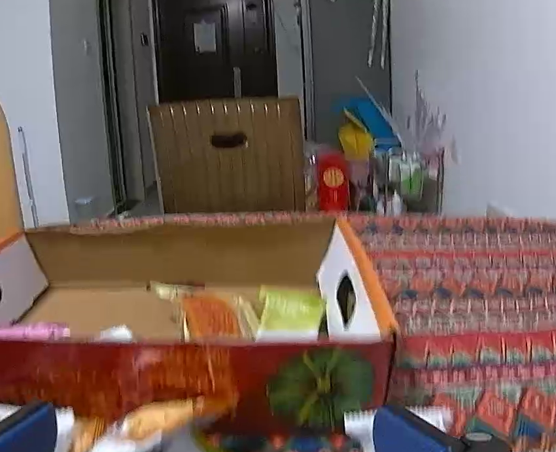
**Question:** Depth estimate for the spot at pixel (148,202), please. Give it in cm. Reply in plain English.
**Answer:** The camera is separated from the spot at pixel (148,202) by 405 cm.

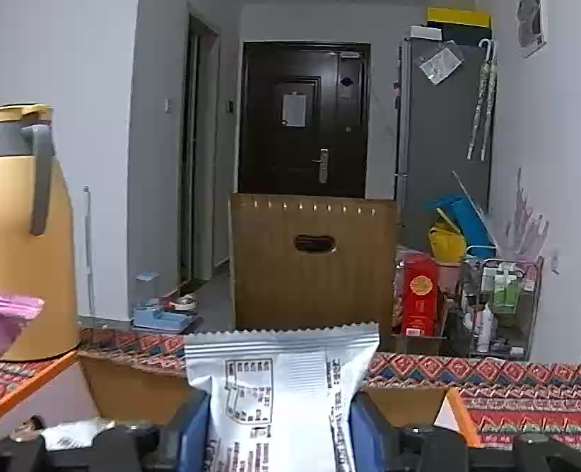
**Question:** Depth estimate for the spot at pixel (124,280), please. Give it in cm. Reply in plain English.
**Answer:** The camera is separated from the spot at pixel (124,280) by 284 cm.

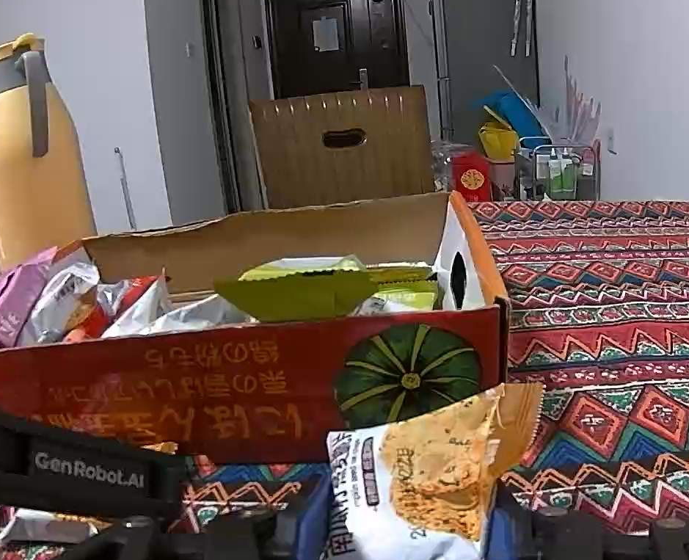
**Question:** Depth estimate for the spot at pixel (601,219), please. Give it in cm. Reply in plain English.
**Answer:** The camera is separated from the spot at pixel (601,219) by 57 cm.

